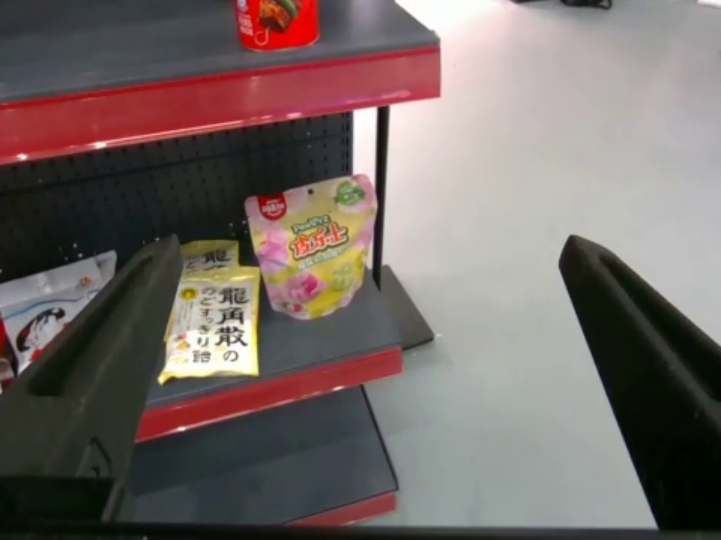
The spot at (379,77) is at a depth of 40.9 centimeters.
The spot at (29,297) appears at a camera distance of 68.6 centimeters.
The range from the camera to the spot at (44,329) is 65.5 centimeters.
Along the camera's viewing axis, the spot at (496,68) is 272.4 centimeters out.
